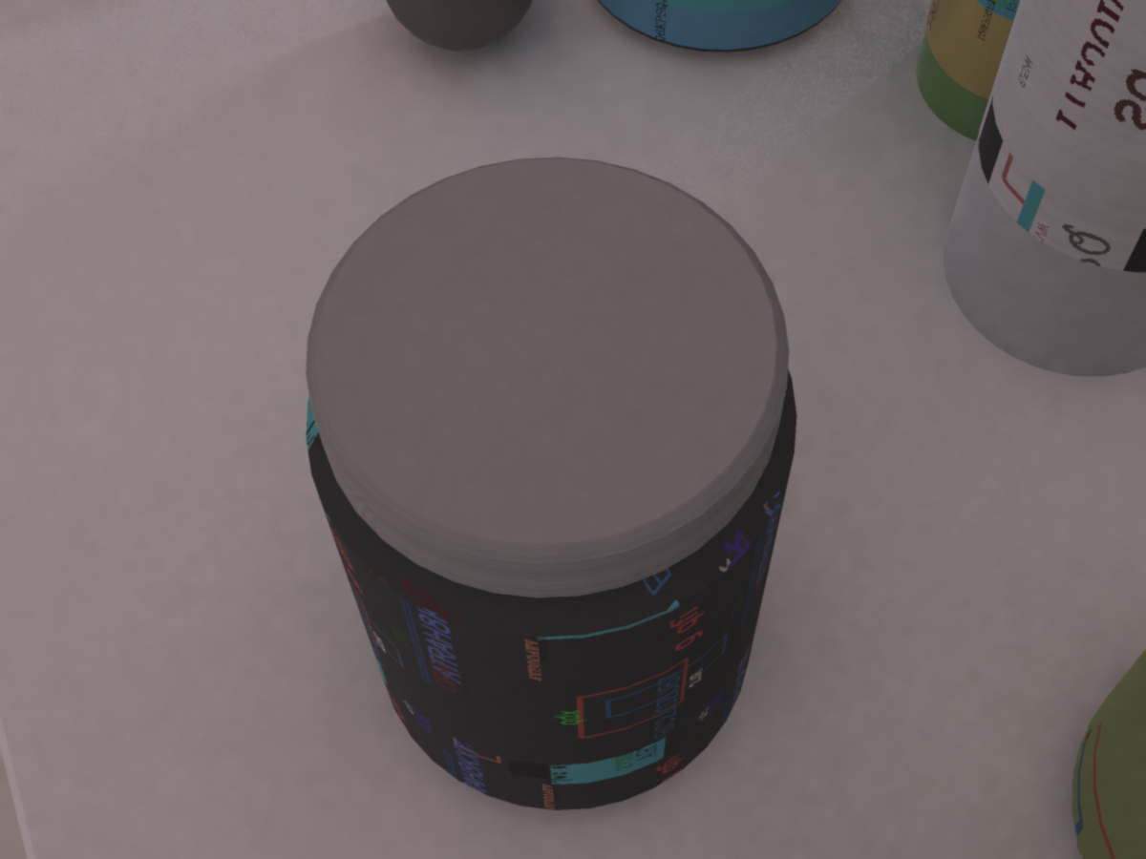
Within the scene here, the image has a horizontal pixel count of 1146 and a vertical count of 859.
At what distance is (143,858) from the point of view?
29.5cm

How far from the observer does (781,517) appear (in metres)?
0.329

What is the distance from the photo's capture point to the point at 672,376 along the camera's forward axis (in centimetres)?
21.5

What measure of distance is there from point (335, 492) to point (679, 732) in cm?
8.4

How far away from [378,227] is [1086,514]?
177 mm

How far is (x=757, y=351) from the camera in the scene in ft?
0.711

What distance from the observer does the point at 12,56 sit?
399 mm

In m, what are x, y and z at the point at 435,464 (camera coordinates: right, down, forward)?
(-0.019, 0.005, 0.209)

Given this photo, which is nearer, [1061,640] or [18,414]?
[1061,640]

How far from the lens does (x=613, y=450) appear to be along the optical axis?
0.209m

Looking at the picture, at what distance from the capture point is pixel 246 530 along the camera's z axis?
33.0cm

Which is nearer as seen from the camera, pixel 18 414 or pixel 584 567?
pixel 584 567

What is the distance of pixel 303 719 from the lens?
30.8cm

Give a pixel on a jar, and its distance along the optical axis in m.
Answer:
[554,470], 0.208 m

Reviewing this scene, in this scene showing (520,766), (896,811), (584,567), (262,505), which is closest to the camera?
(584,567)

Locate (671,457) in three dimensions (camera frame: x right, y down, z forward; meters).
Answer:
(0.013, 0.004, 0.208)

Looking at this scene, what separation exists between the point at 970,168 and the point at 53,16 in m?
0.241

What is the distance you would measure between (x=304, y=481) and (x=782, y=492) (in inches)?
5.51
